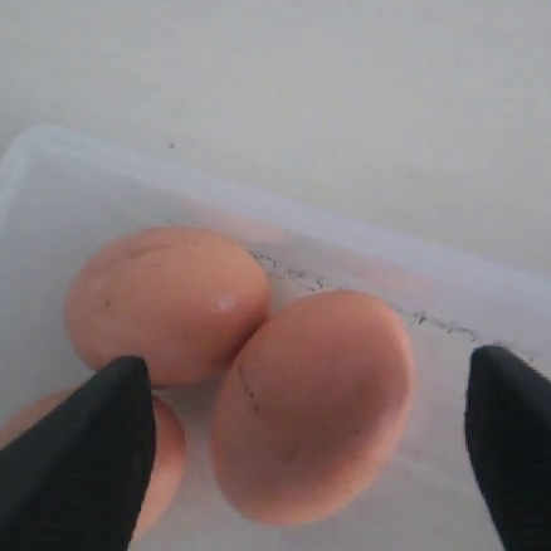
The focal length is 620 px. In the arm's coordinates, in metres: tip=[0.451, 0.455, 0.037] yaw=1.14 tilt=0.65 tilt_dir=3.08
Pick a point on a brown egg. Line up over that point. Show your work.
Brown egg: pixel (315, 399)
Where the gripper would land: (324, 397)
Offset right in the image ≈ -0.002 m
Offset up in the image ≈ 0.000 m
Image right, in the arm's axes = (cos(yaw), sin(yaw)) = (cos(1.14), sin(1.14)) = (0.418, 0.909)
Image up, in the arm's axes = (-sin(yaw), cos(yaw)) = (-0.909, 0.418)
Move = offset right * image right + offset up * image up = -0.002 * (0.418, 0.909) + 0.000 * (-0.909, 0.418) = (-0.001, -0.002) m
New position = tip + move = (0.451, 0.455) + (-0.001, -0.002) = (0.450, 0.453) m
Length of the move = sqrt((-0.001)^2 + (-0.002)^2) = 0.002 m
Lined up before the move (within 0.02 m)? 0.002 < 0.02, so yes
